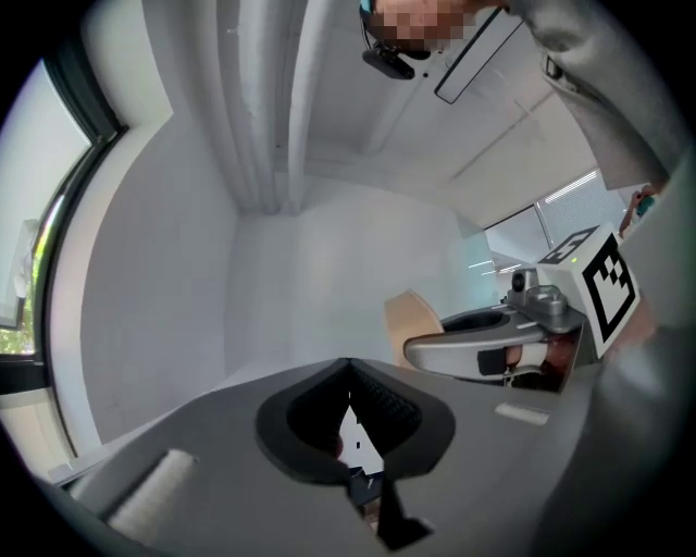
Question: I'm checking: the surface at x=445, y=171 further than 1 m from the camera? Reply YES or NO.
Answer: YES

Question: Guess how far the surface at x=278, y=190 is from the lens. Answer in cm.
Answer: 108.4

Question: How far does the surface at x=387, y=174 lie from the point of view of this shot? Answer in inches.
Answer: 66.7

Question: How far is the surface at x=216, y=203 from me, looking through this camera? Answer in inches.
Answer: 32.2

